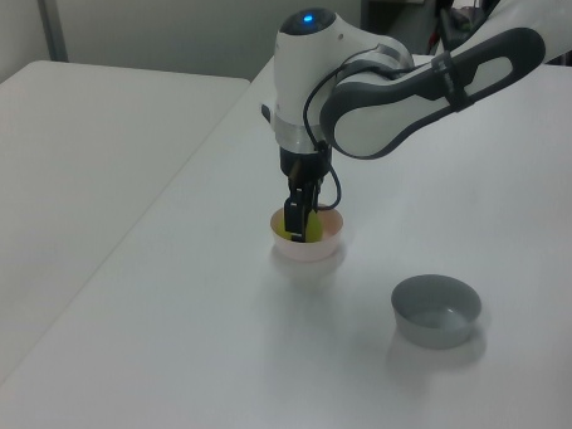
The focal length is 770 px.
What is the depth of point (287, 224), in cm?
111.3
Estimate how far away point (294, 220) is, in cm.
110.1
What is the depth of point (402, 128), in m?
0.887
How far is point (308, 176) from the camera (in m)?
1.079
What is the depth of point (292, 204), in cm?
108.3
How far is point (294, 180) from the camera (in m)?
1.088
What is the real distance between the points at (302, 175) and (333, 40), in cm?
20.7
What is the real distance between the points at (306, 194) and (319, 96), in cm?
16.9
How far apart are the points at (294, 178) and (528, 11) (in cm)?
38.5
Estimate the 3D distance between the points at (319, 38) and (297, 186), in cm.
23.5
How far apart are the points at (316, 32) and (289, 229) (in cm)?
30.4
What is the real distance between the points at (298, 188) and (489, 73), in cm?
33.8
